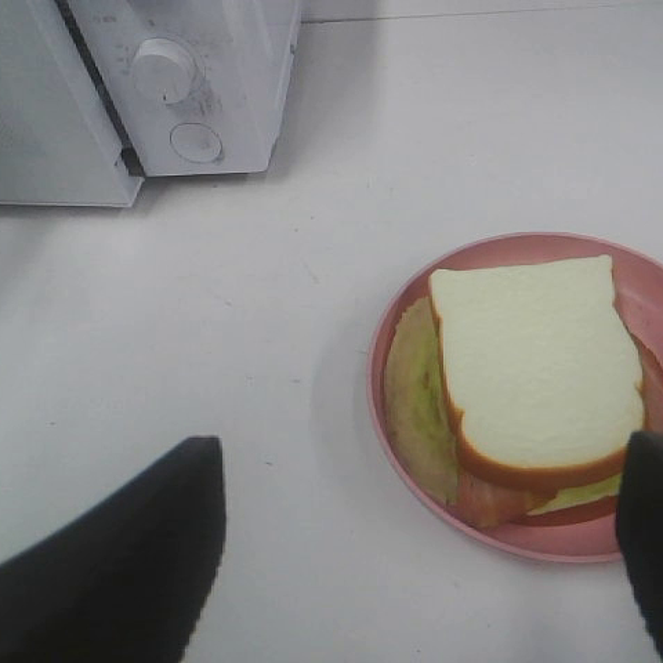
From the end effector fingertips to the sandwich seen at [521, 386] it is 23.6 cm.
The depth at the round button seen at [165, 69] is 43.4 cm.
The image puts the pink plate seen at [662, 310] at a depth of 42.6 cm.
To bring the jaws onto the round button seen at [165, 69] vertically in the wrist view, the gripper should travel 5.5 cm up.
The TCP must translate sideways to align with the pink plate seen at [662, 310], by 15.4 cm to the right.
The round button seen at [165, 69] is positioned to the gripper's left.
